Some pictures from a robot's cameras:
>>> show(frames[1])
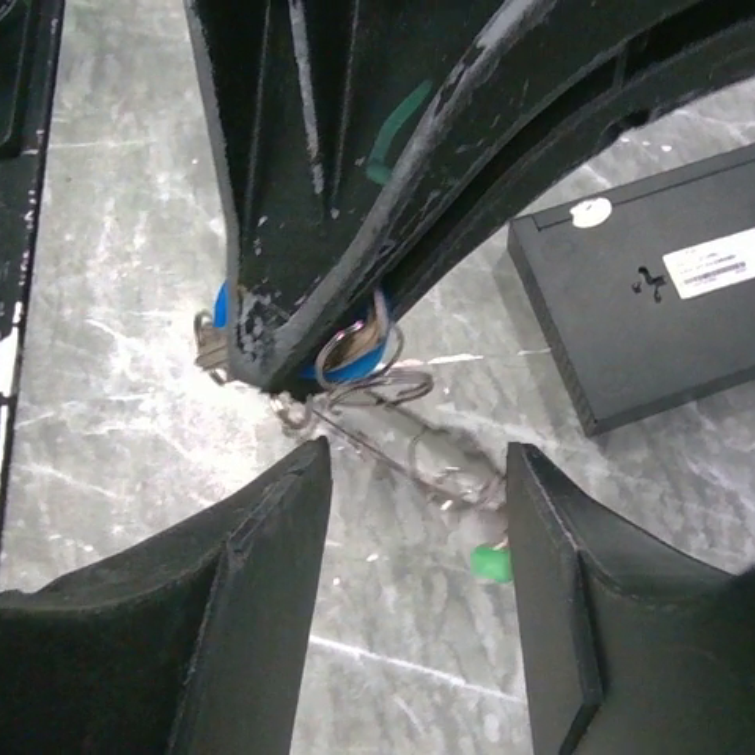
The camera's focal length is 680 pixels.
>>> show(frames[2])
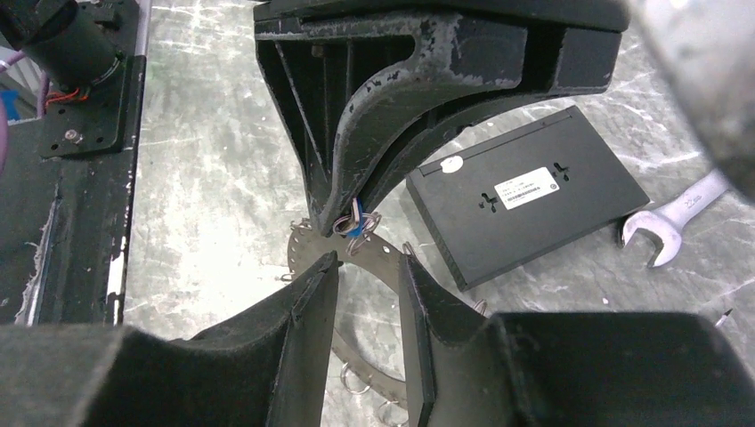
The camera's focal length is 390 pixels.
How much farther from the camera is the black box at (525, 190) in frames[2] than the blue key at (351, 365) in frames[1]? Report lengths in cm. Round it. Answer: 17 centimeters
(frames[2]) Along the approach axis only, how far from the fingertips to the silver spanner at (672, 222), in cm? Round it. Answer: 11 centimeters
